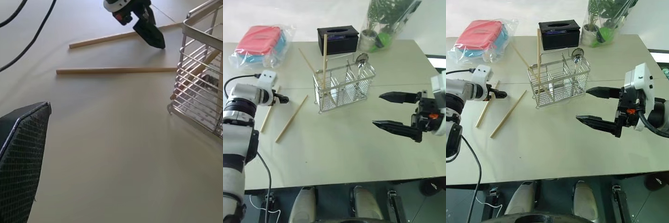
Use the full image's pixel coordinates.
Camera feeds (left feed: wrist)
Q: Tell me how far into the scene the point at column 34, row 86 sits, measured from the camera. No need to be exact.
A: Roughly 0.40 m.
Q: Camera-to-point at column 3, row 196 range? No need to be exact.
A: Roughly 0.06 m.
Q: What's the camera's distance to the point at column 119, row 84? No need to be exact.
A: Roughly 0.40 m.
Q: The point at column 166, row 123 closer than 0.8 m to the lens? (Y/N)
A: Y.
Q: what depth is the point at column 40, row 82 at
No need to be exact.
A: Roughly 0.41 m.
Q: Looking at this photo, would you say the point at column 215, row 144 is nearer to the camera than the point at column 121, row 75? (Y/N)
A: Y.
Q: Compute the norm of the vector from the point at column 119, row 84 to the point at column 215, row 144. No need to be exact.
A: Roughly 0.16 m.
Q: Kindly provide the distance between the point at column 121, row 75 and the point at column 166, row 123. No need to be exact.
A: Roughly 0.11 m.
